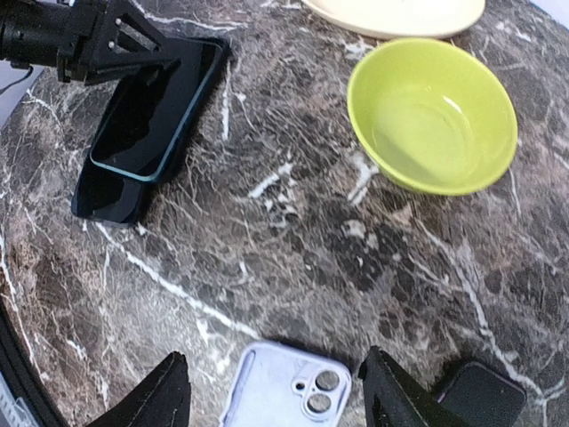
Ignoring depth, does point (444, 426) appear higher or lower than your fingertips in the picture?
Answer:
lower
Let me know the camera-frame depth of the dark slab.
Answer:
0.228 metres
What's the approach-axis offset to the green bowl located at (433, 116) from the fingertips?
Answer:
0.147 metres
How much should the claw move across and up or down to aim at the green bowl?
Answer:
right 0.115 metres and up 0.068 metres
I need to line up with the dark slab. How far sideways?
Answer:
left 0.142 metres
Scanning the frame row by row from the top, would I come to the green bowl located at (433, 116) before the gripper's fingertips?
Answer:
yes
